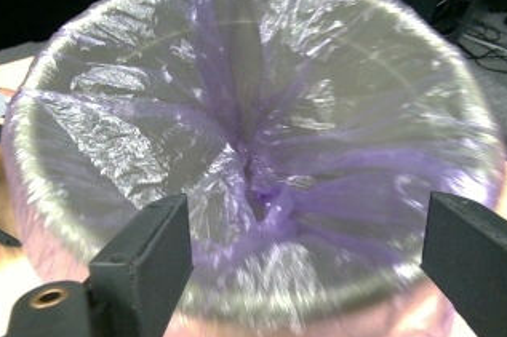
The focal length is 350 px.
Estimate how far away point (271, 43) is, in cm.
24.6
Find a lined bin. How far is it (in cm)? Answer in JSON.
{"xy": [258, 155], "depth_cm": 29.6}
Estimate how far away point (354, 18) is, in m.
0.224
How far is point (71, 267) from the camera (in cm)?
11.8
